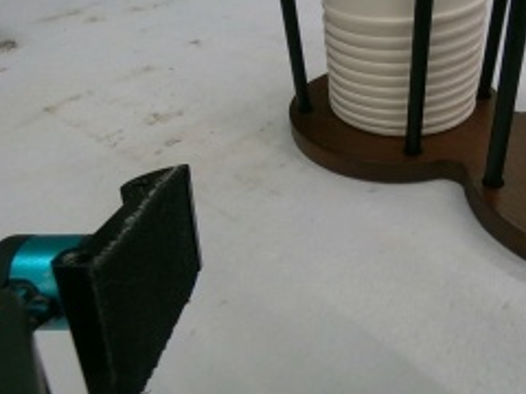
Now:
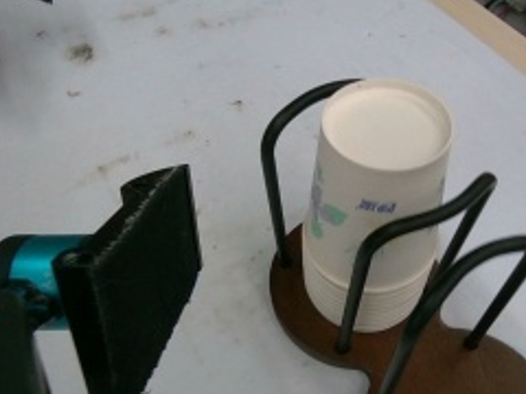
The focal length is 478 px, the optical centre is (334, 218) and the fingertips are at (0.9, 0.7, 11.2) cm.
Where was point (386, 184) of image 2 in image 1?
out of view
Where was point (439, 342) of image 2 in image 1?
[522, 125]
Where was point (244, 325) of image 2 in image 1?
[277, 178]
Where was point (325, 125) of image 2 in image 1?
out of view
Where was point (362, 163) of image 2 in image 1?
out of view
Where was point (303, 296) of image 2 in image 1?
[344, 127]
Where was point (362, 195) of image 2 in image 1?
out of view
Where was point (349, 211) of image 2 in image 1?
out of view
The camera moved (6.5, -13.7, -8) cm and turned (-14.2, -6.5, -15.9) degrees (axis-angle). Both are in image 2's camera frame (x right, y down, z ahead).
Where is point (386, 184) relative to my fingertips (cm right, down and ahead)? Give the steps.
In image 1: out of view, so can't triangulate
Depth: about 18.1 cm
Right of the camera = (x - centre x) * depth / focal length = (386 - 334) * 18.1 / 478 = 2.0 cm
Down from the camera = (y - centre y) * depth / focal length = (184 - 218) * 18.1 / 478 = -1.3 cm
Offset = (right, down, depth) - fingertips = (2.0, -1.3, 18.1) - (0.9, 0.7, 11.2) = (1.1, -2.0, 6.9) cm
Would closing now pinch that exact spot? no
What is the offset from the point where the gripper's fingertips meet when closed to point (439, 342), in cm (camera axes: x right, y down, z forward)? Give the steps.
In image 1: (522, 125)
Lens distortion: small
Without the rotation = (522, 125) rotated by (14.2, 6.5, 15.9) degrees = (643, 58)
Disparity in y = 58 - 342 = -284 px
Pixels from centre = 58 - 218 = -160 px
Depth = (focal length * move down - pixels from centre * move ahead) / disparity = (478 * (-13.7) - (-160) * (-8)) / (-284) = (-6548.6 - 1280) / (-284) = -7828.6 / (-284) = 27.6 cm
Right of the camera = (x - centre x) * depth / focal length = (439 - 334) * 27.6 / 478 = 6.1 cm
Down from the camera = (y - centre y) * depth / focal length = (342 - 218) * 27.6 / 478 = 7.2 cm
Offset = (right, down, depth) - fingertips = (6.1, 7.2, 27.6) - (0.9, 0.7, 11.2) = (5.2, 6.5, 16.4) cm
Would closing now pinch that exact spot? no
